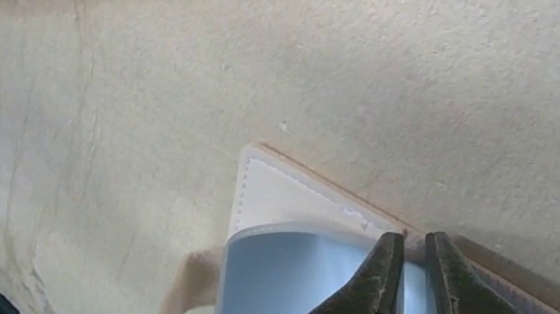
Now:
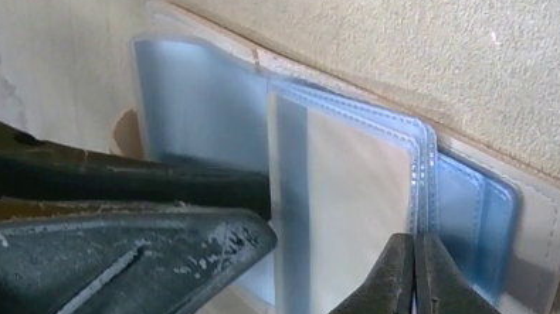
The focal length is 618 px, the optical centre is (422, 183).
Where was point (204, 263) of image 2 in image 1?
out of view
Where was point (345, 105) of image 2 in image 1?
hidden
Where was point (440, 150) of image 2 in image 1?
hidden
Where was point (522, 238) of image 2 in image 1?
out of view
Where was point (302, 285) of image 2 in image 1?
out of view
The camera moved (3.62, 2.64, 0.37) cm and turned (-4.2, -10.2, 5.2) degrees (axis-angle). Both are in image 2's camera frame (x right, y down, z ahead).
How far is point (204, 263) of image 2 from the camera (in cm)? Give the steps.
Match in image 1: out of view, so can't triangulate
Depth by eye ≈ 16.9 cm
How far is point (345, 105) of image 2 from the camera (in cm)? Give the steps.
Match in image 1: hidden, so can't triangulate
Depth by eye ≈ 15.9 cm
